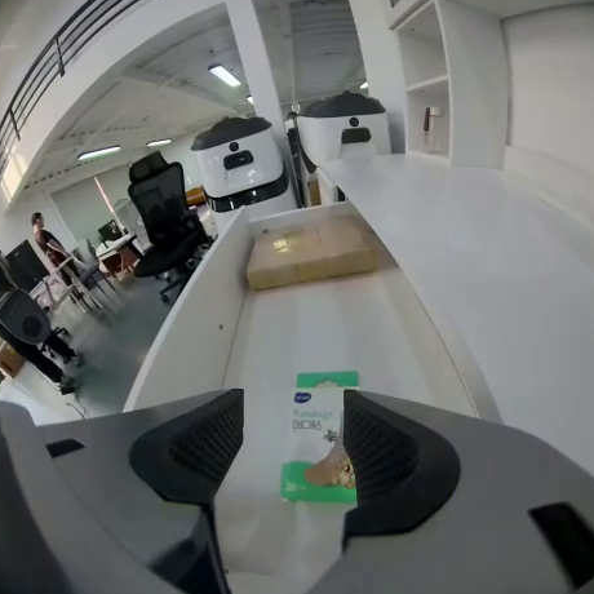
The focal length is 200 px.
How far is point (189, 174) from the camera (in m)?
4.22
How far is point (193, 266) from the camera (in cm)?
157.1
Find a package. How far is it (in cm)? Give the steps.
Position in the image: (328, 248)
Endpoints: (250, 262), (368, 241)
Span in the image = sqrt((368 - 250)^2 + (262 - 241)^2) = 120 px
Real span: about 21.2 cm
Distance from the camera = focal length * real span / span in the image = 200 * 21.2 / 120 = 35.3 cm
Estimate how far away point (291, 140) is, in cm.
121.8
